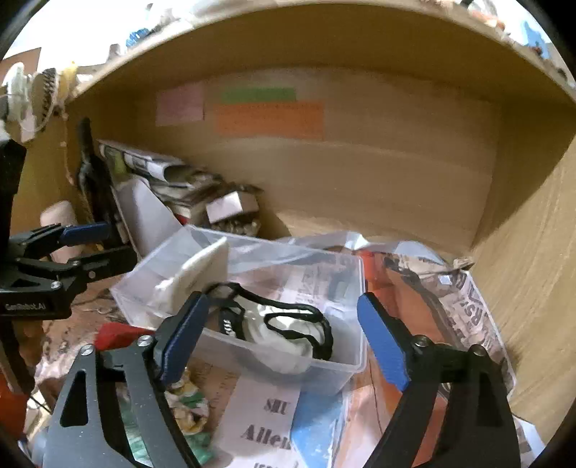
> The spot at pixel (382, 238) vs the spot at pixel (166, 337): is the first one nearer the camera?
No.
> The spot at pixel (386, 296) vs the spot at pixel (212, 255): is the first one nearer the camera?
No.
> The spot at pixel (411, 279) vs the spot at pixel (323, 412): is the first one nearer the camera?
No.
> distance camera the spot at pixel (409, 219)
Roughly 13.5 inches.
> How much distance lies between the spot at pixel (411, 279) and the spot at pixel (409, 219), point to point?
Roughly 4.3 inches.
